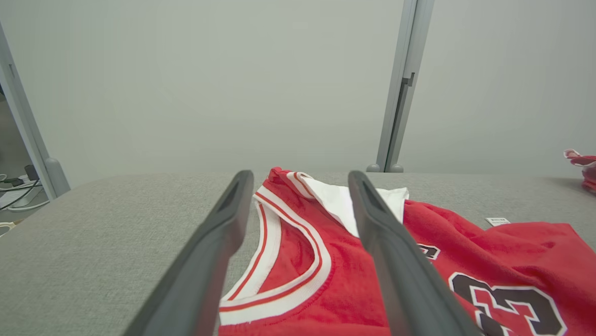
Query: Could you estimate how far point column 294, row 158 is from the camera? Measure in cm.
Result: The estimated depth of point column 294, row 158 from the camera is 70.9 cm.
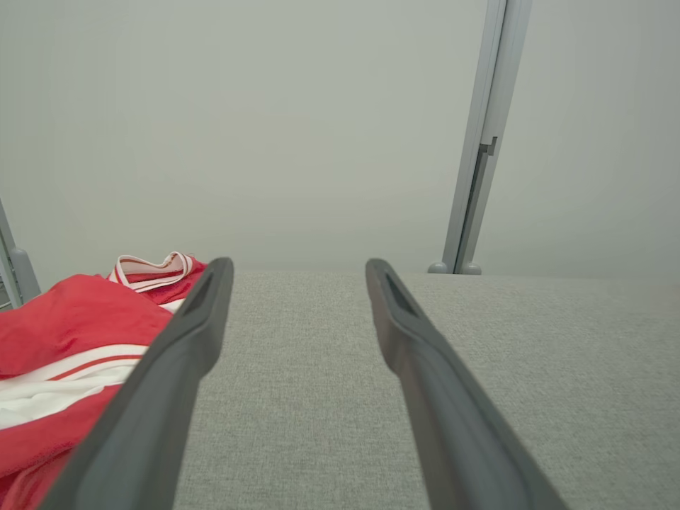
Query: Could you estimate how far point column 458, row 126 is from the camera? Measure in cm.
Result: The estimated depth of point column 458, row 126 from the camera is 63.3 cm.
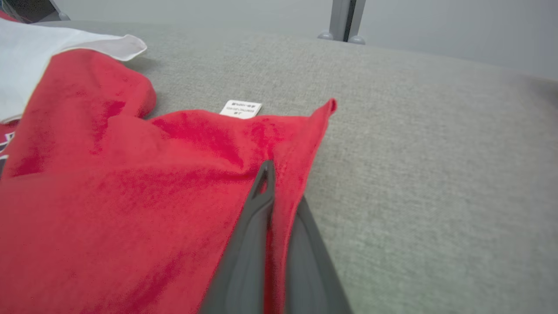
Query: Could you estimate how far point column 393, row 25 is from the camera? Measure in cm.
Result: The estimated depth of point column 393, row 25 from the camera is 41.3 cm.
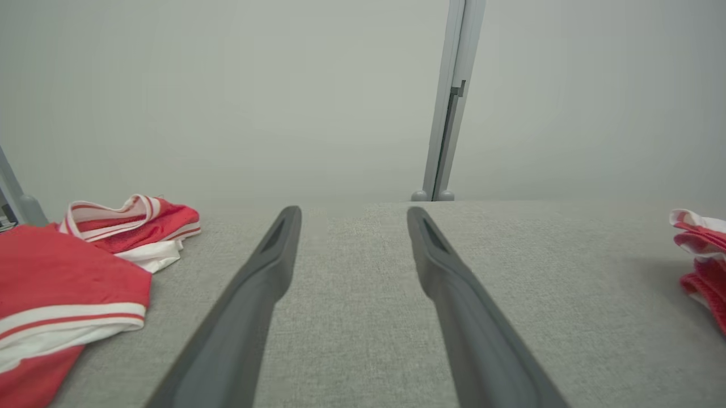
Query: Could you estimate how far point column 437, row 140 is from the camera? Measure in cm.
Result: The estimated depth of point column 437, row 140 from the camera is 63.4 cm.
